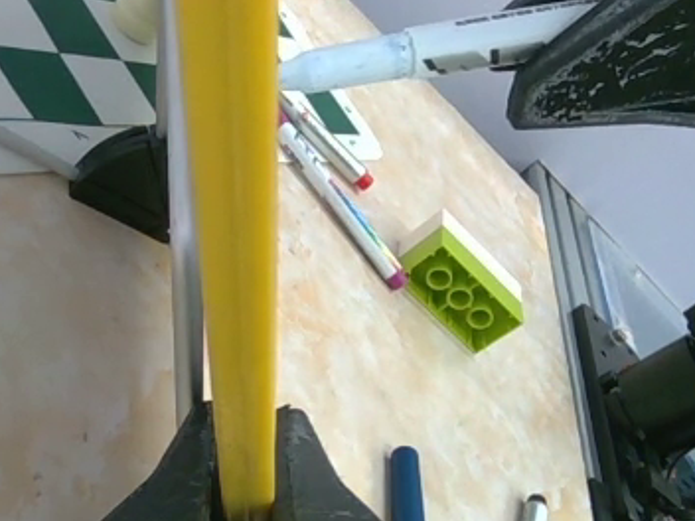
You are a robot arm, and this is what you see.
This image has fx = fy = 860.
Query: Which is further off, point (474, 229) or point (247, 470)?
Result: Point (474, 229)
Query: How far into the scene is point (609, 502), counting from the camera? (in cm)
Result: 48.1 centimetres
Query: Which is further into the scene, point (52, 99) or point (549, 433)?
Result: Point (549, 433)
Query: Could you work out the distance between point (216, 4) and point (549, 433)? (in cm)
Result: 46.0 centimetres
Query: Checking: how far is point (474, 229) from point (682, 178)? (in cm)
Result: 31.6 centimetres
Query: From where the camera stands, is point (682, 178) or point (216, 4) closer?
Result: Point (216, 4)
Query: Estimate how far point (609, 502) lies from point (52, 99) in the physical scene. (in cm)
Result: 36.1 centimetres
